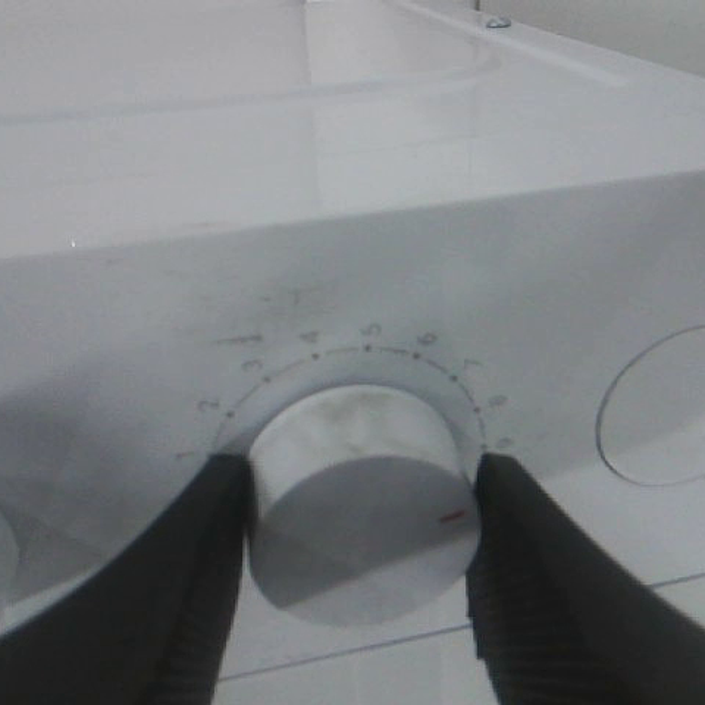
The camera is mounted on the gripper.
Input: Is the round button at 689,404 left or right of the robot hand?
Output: right
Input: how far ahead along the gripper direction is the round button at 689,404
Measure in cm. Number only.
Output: 1.6
